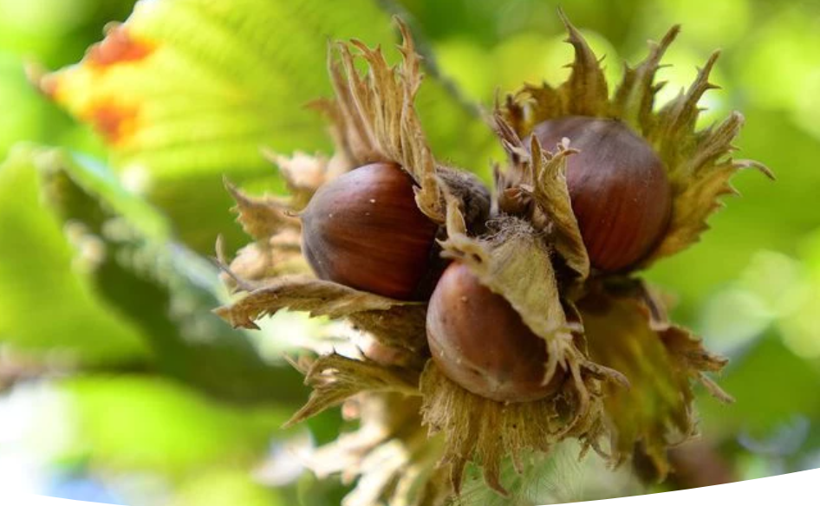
**Compute the depth of the husk at (659, 128) in camera coordinates. (in millimetres)**
171

**camera-to-pixel (61, 40) minus camera-to-hazelnut at (612, 189)? (in millimetres)**
101

**From the camera, how far is the blurred leaf at (159, 283)? (in millimetres)**
245

**For the log: distance between the husk at (659, 128) and the blurred leaf at (159, 283)? (in millimetres)**
105

